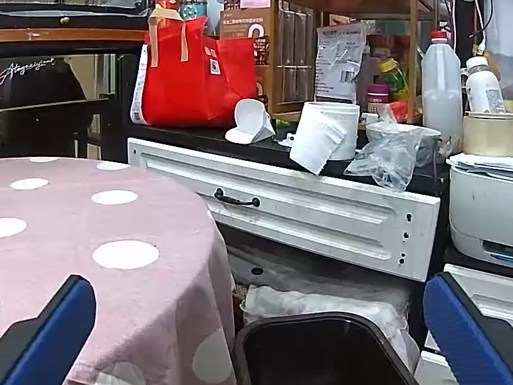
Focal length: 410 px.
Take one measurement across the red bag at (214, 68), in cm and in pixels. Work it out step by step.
True size ≈ 30.2 cm
Edges: (141, 66), (256, 70)
Size in pixels = sqrt((256 - 141)^2 + (70 - 66)^2) = 115 px
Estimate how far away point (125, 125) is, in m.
1.074
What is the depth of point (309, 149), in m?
0.702
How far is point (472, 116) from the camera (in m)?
0.603
